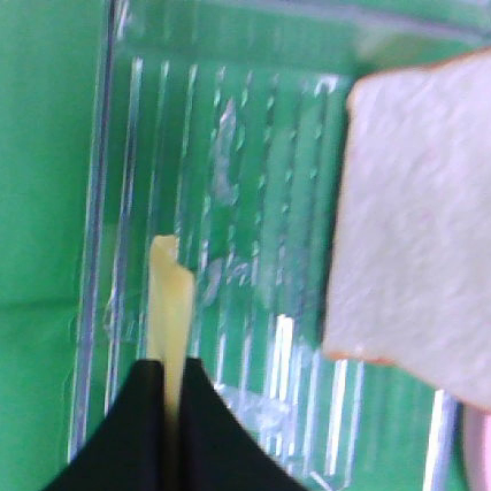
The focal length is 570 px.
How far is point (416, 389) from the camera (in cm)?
25.6
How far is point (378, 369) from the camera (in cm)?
25.1
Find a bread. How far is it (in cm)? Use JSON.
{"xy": [431, 278], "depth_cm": 18.4}
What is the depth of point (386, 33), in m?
0.20
